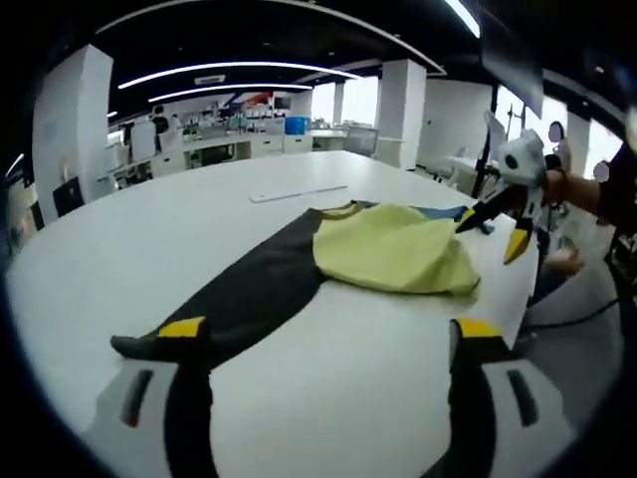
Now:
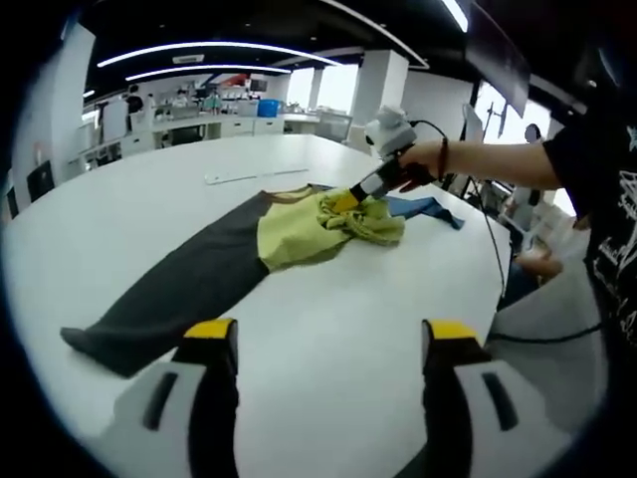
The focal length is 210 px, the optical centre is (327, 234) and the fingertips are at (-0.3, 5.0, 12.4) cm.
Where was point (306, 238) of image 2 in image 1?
[361, 252]
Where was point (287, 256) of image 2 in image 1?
[345, 270]
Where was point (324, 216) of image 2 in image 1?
[375, 231]
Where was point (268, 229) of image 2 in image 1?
[323, 244]
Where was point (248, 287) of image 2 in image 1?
[308, 299]
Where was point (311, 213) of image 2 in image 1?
[361, 229]
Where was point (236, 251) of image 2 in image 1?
[295, 265]
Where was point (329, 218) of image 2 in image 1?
[380, 233]
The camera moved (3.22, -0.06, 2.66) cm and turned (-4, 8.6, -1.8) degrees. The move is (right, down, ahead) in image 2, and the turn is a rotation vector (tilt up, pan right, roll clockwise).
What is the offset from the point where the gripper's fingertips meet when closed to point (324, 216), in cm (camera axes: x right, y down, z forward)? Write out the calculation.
In image 1: (375, 231)
Lens distortion: small
Corrected for the turn = (375, 231) rotated by (4, -8.6, 1.8) degrees = (343, 217)
Shift in x = 343 - 324 = 19 px
Pixels from centre = 343 - 327 = 16 px
Depth = (focal length * move right - pixels from centre * move ahead) / shift = (210 * 3.22 - 16 * 2.66) / 19 = (676.2 - 42.56) / 19 = 633.64 / 19 = 33.3 cm
Right of the camera ≈ -0.3 cm
Down from the camera ≈ -2.9 cm
From the fingertips = (right, down, depth) - fingertips = (-0.3, -2.9, 33.3) - (-0.3, 5.0, 12.4) = (0.0, -7.9, 20.9) cm
Would closing now pinch that exact spot? no
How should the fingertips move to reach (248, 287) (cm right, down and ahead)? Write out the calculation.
In image 1: (308, 299)
Lens distortion: too large to triangulate
Depth ≈ 22.5 cm
Right of the camera ≈ -9.1 cm
Down from the camera ≈ 6.1 cm
From the fingertips = (right, down, depth) - fingertips = (-9.1, 6.1, 22.5) - (-0.3, 5.0, 12.4) = (-8.8, 1.1, 10.1) cm
Would closing now pinch that exact spot? no
